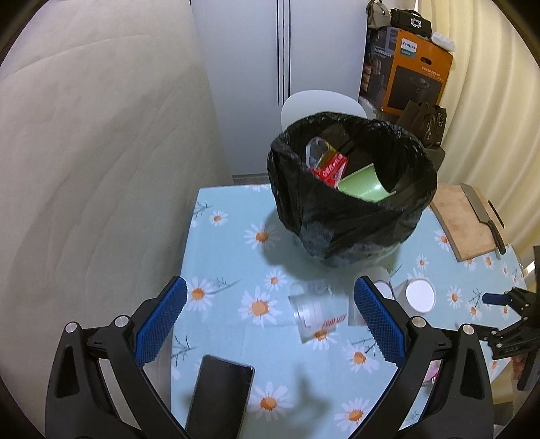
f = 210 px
The real-world distance between the spot at pixel (268, 79) and the spot at pixel (327, 161) is approximately 955 mm.
The spot at pixel (244, 137) and the spot at pixel (327, 161) differ in depth, and the closer of them is the spot at pixel (327, 161).
The spot at pixel (359, 184) sits 339 mm from the camera.
Between the spot at pixel (417, 319) and the spot at pixel (188, 158), the one more in the foreground is the spot at pixel (417, 319).
In camera coordinates, the spot at pixel (268, 79) has a depth of 1019 mm.
